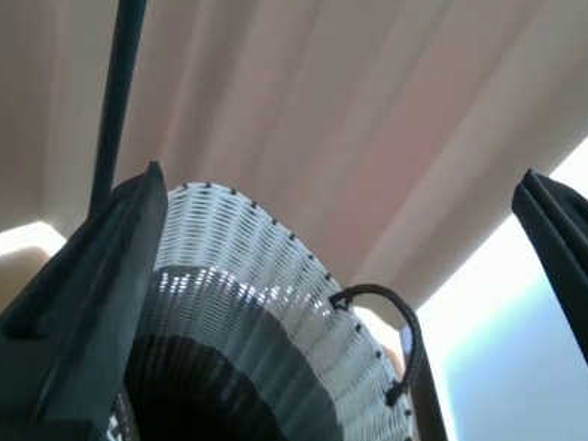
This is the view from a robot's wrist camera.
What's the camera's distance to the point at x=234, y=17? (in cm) Around 65.0 cm.
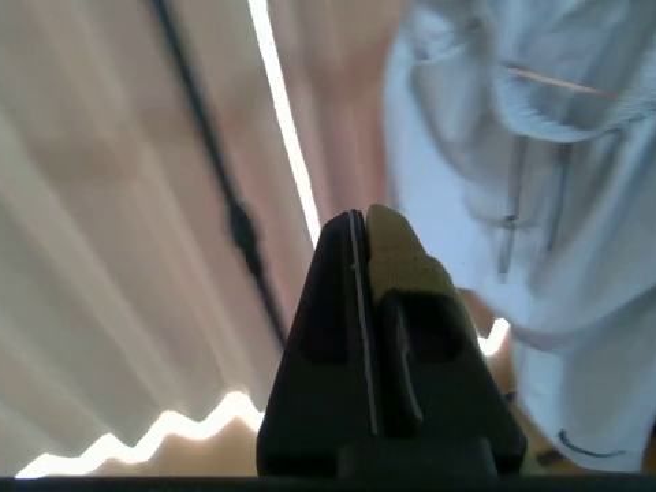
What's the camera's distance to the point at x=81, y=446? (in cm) Around 114.8 cm.
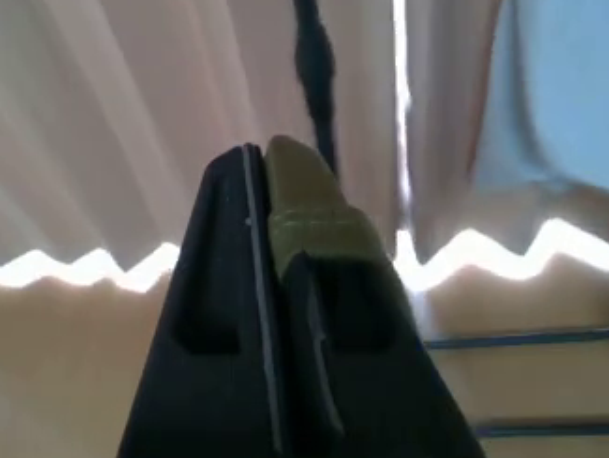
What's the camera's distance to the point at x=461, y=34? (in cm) Around 83.5 cm.
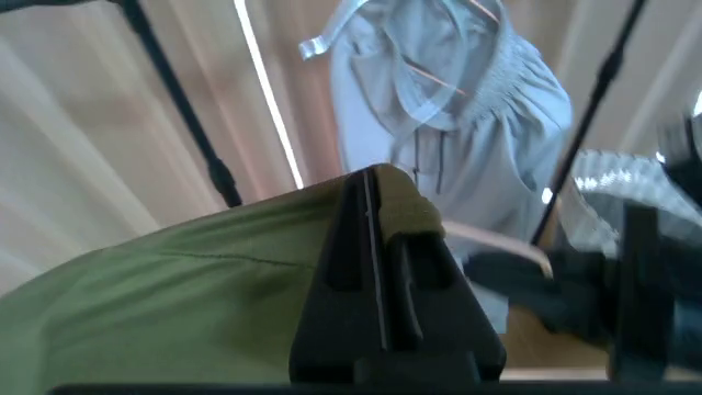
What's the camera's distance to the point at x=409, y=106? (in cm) Around 52.9 cm.
